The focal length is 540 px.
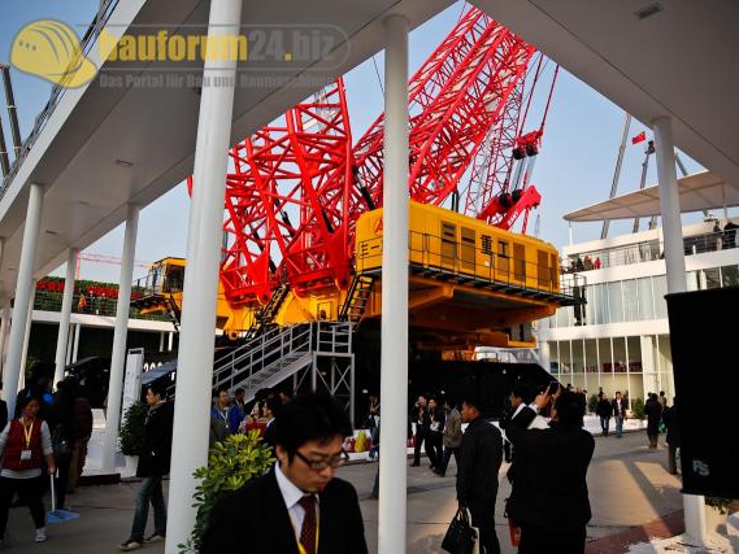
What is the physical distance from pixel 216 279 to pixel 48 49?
6.43m

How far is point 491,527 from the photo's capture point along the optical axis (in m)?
4.68

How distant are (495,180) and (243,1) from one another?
31891 millimetres

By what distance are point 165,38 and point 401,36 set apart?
2.65 meters

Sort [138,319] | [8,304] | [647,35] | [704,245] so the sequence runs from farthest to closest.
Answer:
[138,319] > [704,245] > [8,304] > [647,35]

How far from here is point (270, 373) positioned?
17289 mm

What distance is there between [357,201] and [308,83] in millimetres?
18884

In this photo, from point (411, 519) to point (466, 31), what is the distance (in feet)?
92.3

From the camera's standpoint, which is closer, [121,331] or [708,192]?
[121,331]

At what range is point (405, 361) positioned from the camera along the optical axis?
508cm

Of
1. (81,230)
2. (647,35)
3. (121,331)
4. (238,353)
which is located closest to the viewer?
(647,35)

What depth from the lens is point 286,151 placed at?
22547 millimetres

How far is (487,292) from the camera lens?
65.5 ft

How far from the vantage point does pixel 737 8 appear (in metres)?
5.32

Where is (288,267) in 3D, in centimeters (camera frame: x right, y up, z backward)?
(-347, 39, -2327)

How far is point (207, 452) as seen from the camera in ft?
13.0

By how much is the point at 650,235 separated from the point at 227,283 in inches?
1190

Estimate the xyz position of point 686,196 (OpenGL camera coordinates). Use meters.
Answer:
(19.72, 5.01, -32.97)

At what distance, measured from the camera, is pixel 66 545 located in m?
6.08

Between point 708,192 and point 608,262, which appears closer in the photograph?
point 708,192

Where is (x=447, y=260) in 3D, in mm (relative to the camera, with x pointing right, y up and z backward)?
(2710, 584, -18557)

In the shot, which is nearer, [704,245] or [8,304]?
[8,304]

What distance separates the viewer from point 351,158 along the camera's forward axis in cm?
2116
